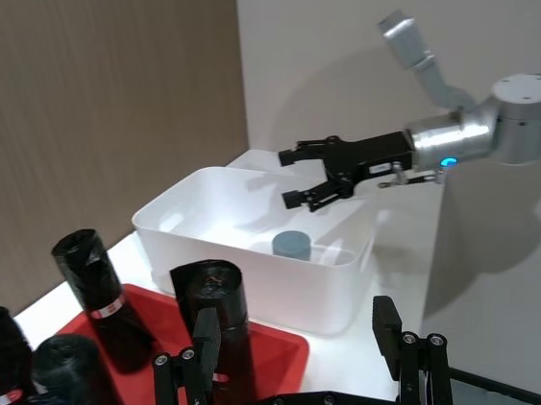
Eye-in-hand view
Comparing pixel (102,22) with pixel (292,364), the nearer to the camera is pixel (292,364).
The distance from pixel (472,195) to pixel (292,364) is 67.7cm.
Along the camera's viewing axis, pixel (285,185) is 60.0cm out.
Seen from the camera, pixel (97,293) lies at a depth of 36.9cm.
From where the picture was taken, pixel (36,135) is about 50.1cm away.
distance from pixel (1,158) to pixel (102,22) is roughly 24.3cm
